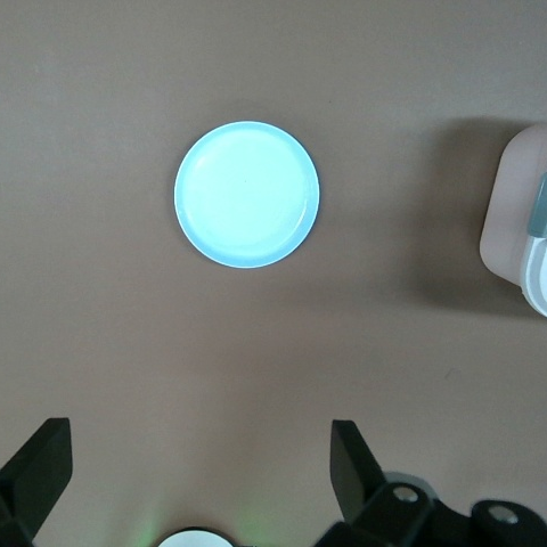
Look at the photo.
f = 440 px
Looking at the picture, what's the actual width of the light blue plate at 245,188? 18.4 cm or so.
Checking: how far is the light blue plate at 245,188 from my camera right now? 57.0 cm, roughly.
